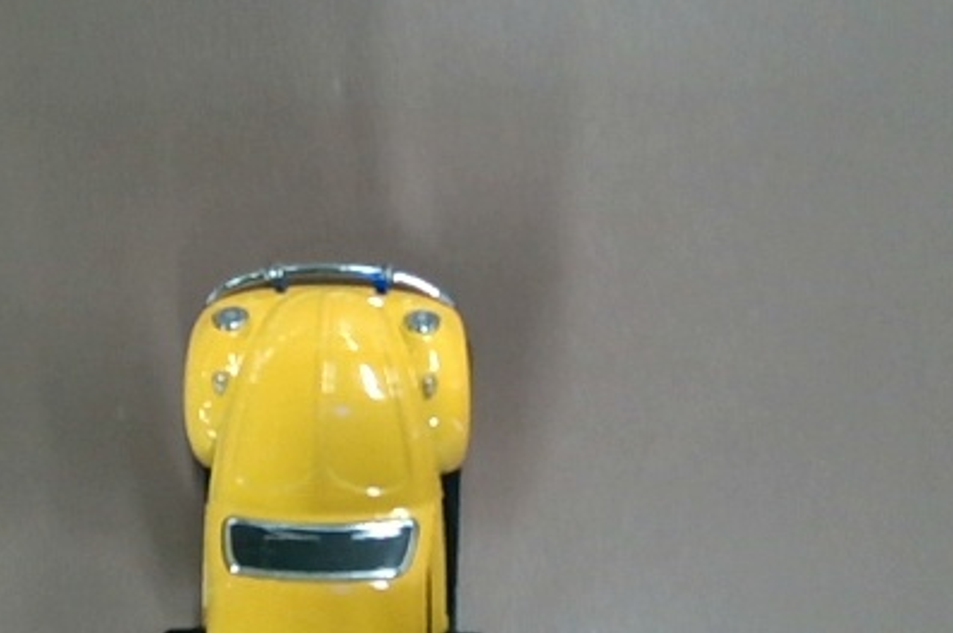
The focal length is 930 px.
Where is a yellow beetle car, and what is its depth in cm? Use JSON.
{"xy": [327, 370], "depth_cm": 14.1}
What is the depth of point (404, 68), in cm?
15.7
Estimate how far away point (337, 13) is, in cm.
15.6
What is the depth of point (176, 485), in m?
0.171
